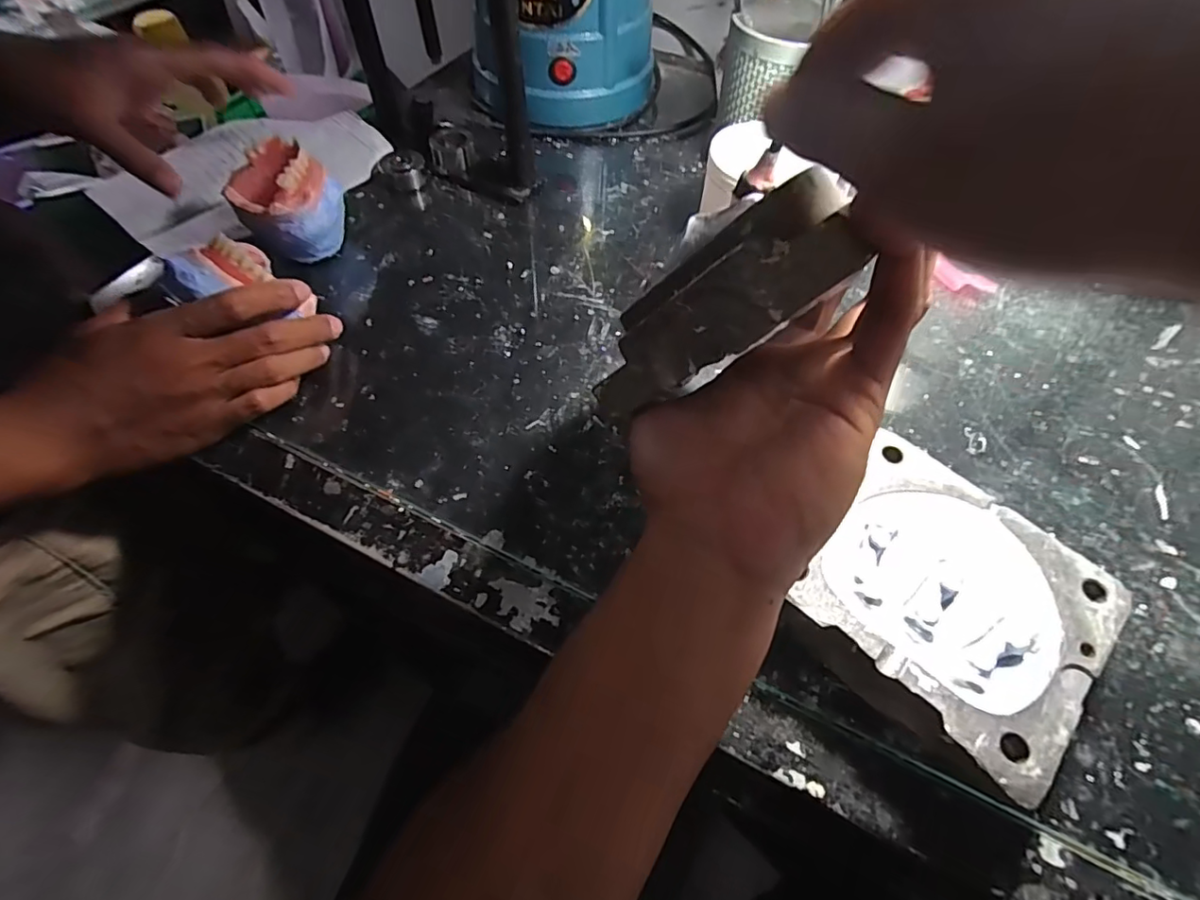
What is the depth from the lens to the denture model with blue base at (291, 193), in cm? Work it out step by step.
Edges: (248, 151), (337, 254)
True size parallel to the image plane ~ 9.8 cm
Apparent size = sqrt((337 - 248)**2 + (254 - 151)**2) = 136 px
Focal length ~ 560 px
Distance = focal length * true size / apparent size = 560 * 9.8 / 136 = 40.4 cm
